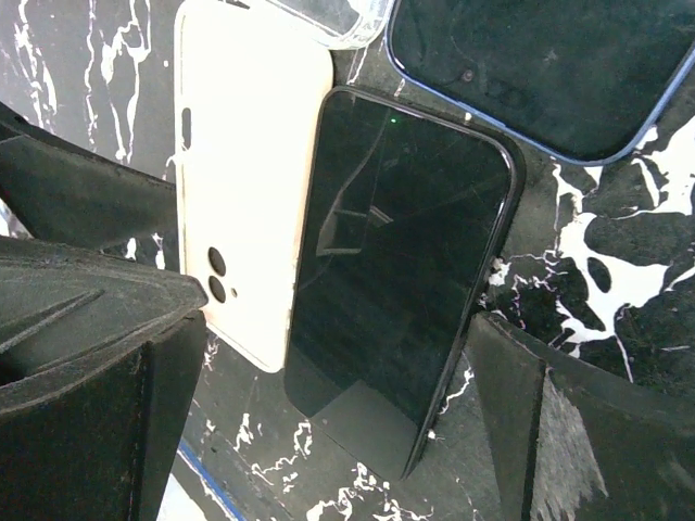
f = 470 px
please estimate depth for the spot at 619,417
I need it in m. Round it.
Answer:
0.06m
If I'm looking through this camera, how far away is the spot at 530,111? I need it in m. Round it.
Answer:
0.11m
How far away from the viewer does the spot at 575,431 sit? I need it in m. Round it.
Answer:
0.08m
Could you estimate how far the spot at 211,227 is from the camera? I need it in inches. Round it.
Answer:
9in
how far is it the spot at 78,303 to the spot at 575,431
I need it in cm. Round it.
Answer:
15cm
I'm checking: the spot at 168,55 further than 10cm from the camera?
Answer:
yes
